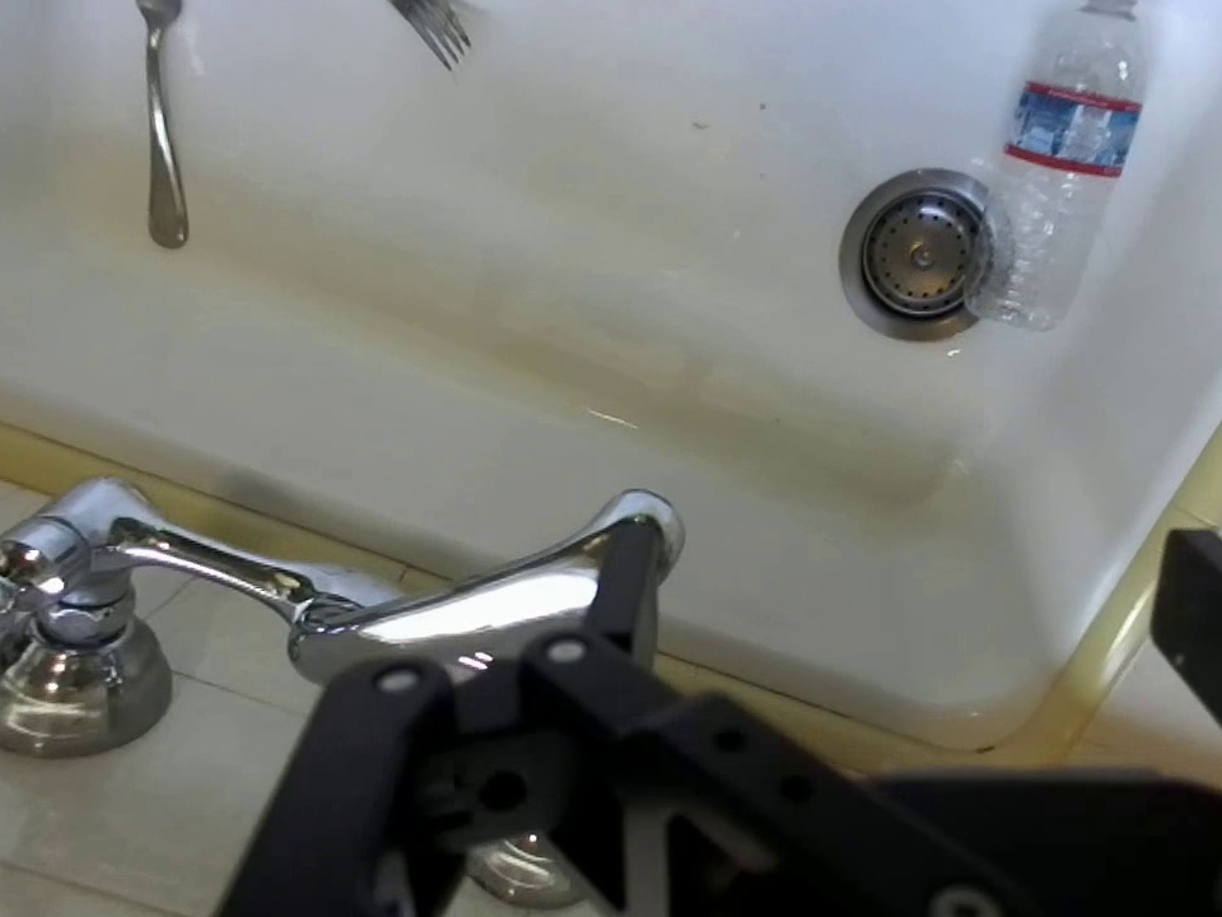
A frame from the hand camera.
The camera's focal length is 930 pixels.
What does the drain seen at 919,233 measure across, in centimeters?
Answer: About 9 centimeters
